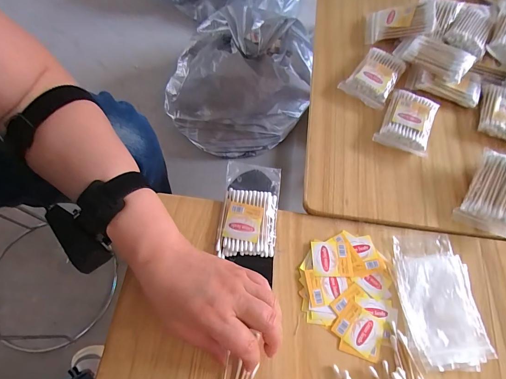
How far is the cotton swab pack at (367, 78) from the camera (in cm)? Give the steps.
Opposite edges: (389, 53), (361, 101)
Real size ≈ 7.6 cm
Apparent size = √((389 − 361)² + (101 − 53)²) = 56 px
Focal length ≈ 300 px
Distance = focal length × real size ÷ apparent size = 300 × 7.6 ÷ 56 = 40.7 cm
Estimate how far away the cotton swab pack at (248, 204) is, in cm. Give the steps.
Opposite edges: (254, 164), (243, 257)
Real size ≈ 10.7 cm
Apparent size = √((254 − 243)² + (257 − 164)²) = 94 px
Distance = focal length × real size ÷ apparent size = 300 × 10.7 ÷ 94 = 34.1 cm
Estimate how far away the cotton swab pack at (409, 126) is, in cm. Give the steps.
Opposite edges: (413, 93), (397, 149)
Real size ≈ 7.4 cm
Apparent size = √((413 − 397)² + (149 − 93)²) = 58 px
Distance = focal length × real size ÷ apparent size = 300 × 7.4 ÷ 58 = 38.3 cm
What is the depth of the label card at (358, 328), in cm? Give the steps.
Opposite edges: (331, 327), (379, 357)
Real size ≈ 5.6 cm
Apparent size = √((379 − 331)² + (357 − 327)²) = 57 px
Distance = focal length × real size ÷ apparent size = 300 × 5.6 ÷ 57 = 29.5 cm
